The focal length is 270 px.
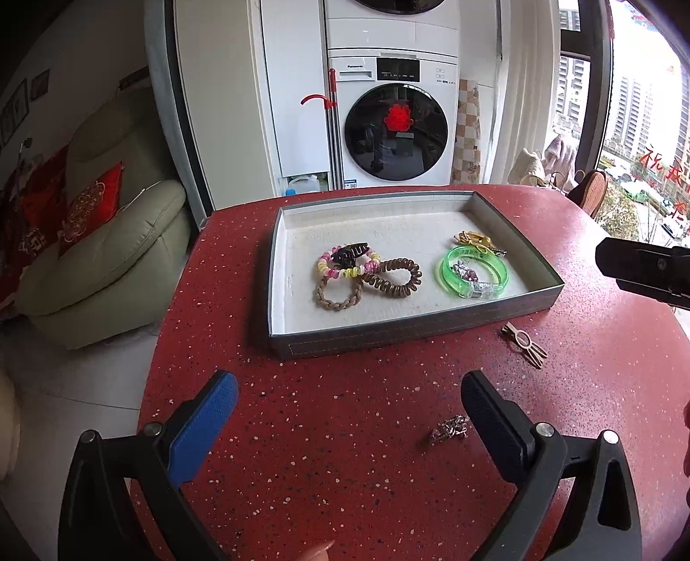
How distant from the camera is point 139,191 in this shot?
3.017 feet

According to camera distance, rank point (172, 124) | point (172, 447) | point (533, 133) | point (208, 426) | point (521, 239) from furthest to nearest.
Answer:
point (533, 133) → point (172, 124) → point (521, 239) → point (208, 426) → point (172, 447)

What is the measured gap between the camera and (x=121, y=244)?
603 millimetres

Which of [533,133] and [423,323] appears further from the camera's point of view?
[533,133]

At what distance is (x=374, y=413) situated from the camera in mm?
181

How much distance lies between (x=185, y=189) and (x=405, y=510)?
1144mm

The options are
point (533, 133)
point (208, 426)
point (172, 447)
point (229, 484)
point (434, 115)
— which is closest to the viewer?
point (172, 447)

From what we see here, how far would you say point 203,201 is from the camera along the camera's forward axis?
3.085 ft

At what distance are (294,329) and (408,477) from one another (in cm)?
15.8

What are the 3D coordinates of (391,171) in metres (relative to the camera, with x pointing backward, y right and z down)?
(-1.235, 0.225, -0.536)

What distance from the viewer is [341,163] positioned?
1.02 metres

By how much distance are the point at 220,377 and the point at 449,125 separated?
1387 millimetres

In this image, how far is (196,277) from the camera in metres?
0.31

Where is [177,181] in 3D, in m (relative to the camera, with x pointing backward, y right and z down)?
(-0.874, -0.667, -0.405)

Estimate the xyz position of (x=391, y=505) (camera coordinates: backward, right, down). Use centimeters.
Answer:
(-12.8, 3.0, 14.5)

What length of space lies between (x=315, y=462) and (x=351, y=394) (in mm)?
60

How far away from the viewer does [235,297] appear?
0.28 meters

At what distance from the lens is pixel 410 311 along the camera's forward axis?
24.5 centimetres

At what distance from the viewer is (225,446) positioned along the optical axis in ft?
0.53

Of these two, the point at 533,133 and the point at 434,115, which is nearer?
the point at 533,133

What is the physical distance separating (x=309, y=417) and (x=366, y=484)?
66 mm

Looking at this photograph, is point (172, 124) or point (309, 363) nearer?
point (309, 363)

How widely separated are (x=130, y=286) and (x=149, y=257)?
0.444 feet
